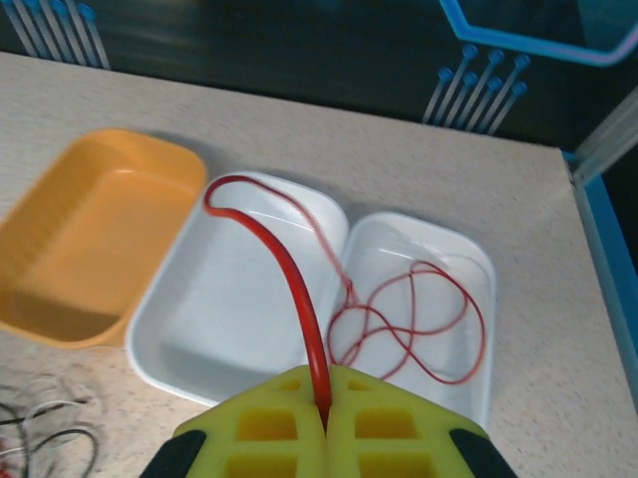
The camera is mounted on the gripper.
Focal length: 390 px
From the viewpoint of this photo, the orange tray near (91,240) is 18 inches away.
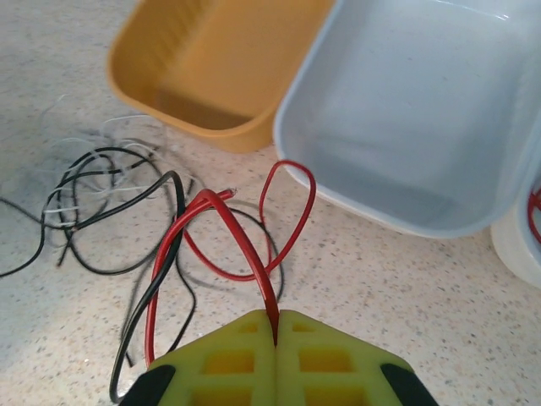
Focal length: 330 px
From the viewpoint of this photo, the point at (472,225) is 8 inches away.
